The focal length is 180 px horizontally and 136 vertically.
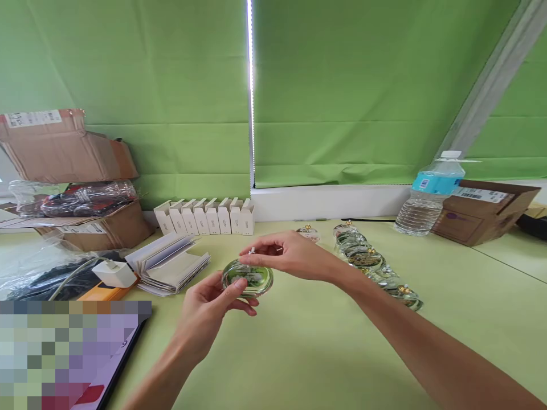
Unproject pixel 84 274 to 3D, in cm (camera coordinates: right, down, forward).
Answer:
(-39.4, 19.3, 34.1)

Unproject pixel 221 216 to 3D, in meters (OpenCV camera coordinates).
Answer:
(-0.159, 0.044, 0.525)

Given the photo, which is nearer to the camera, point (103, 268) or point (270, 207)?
point (103, 268)

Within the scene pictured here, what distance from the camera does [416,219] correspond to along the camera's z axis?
58.1cm

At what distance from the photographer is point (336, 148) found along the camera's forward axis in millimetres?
656

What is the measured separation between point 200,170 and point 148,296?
1.429 feet

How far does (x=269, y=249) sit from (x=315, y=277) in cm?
8.7

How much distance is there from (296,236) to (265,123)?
56.8cm

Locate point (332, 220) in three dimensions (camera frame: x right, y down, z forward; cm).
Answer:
(20.9, 7.4, 66.6)

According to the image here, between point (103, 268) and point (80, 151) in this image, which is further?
point (80, 151)

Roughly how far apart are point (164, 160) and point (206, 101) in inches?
9.99

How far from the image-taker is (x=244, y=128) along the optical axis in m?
0.491

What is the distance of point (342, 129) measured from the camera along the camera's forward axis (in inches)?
24.38

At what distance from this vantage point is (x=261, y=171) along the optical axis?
2.157 ft

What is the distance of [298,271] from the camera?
0.214 meters

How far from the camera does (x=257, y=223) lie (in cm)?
63.9

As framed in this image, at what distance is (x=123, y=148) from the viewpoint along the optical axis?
1.540 ft

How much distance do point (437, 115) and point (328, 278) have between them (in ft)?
2.779

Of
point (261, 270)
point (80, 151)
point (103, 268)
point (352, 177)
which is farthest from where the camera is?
point (352, 177)

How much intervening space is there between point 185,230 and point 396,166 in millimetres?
845

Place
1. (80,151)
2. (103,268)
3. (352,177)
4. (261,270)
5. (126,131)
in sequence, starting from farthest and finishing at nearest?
(352,177) > (126,131) > (80,151) > (103,268) > (261,270)

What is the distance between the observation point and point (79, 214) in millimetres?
395

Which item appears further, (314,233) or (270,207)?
(270,207)
